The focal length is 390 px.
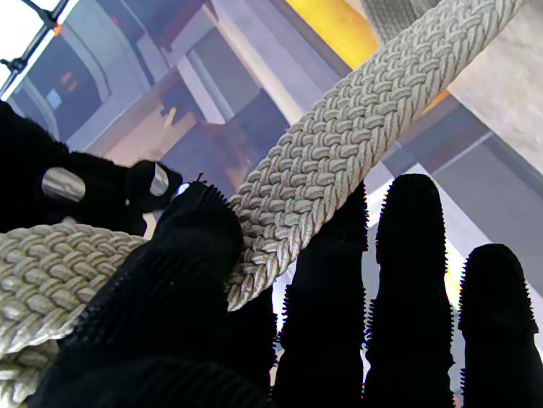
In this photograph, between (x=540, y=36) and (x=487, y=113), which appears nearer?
(x=540, y=36)

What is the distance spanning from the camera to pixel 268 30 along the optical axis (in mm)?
658

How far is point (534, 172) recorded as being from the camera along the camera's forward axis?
15.22 inches

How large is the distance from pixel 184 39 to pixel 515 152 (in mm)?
603

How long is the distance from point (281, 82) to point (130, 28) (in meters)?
0.433

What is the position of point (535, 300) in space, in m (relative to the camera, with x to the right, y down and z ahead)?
(0.249, 0.091, 0.339)

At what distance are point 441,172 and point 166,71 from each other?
540 mm

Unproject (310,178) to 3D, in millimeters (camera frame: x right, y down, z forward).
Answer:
(11, -6, 102)

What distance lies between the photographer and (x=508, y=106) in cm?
33.8

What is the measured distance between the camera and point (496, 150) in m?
0.416

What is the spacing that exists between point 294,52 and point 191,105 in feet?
0.644

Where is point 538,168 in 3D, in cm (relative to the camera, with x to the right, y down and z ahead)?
(27.6, -3.7, 38.0)

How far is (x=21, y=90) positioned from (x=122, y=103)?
1.183 feet

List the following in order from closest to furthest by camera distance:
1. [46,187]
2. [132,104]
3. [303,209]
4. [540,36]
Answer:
[303,209] < [46,187] < [540,36] < [132,104]

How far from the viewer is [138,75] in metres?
0.800

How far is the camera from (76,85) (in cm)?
90.1

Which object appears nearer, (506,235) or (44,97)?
(506,235)

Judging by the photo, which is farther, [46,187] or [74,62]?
[74,62]

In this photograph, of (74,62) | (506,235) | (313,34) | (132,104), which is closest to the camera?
(506,235)

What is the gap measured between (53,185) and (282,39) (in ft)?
1.759

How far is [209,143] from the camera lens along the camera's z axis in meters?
0.632

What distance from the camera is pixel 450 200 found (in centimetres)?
41.8

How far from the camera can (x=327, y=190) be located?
100mm
